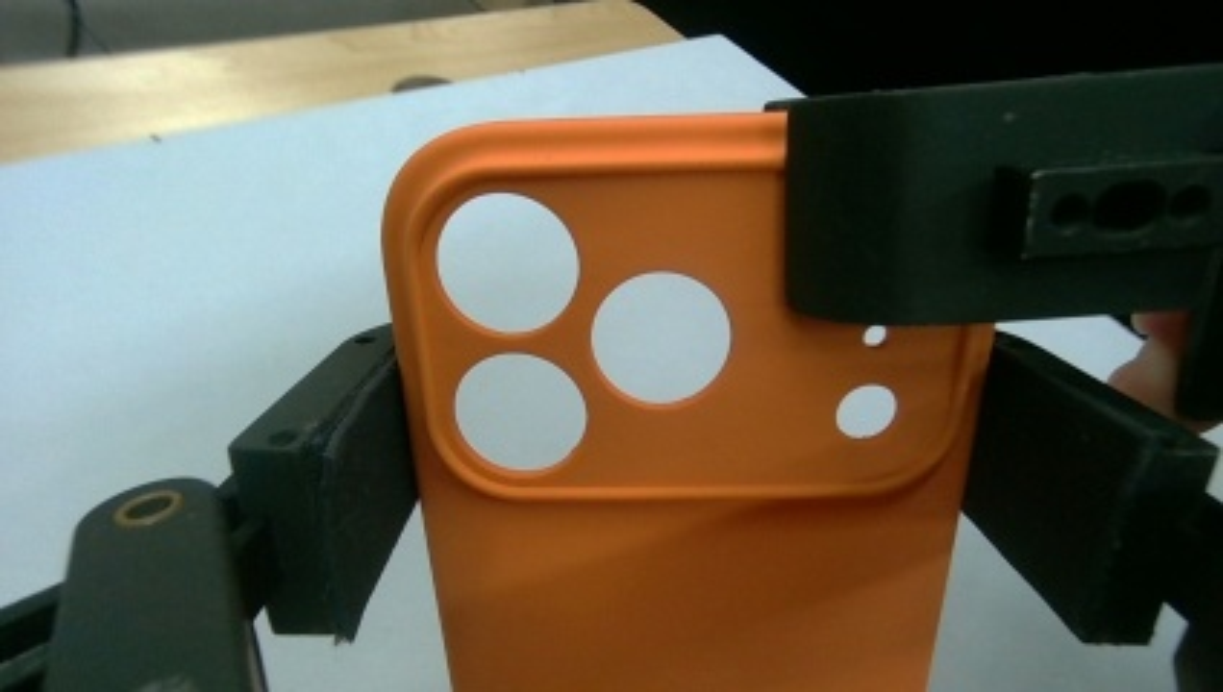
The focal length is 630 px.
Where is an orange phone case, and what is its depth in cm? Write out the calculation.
Pixel: (716, 555)
Opposite edges: (408, 402), (976, 402)
Span in pixels = 976 - 408 = 568 px
Real span ≈ 6.9 cm
Distance from the camera = focal length · real span / span in pixels = 630 · 6.9 / 568 = 7.7 cm
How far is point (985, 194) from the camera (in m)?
0.058
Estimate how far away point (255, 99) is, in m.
0.339
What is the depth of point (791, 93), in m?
0.463
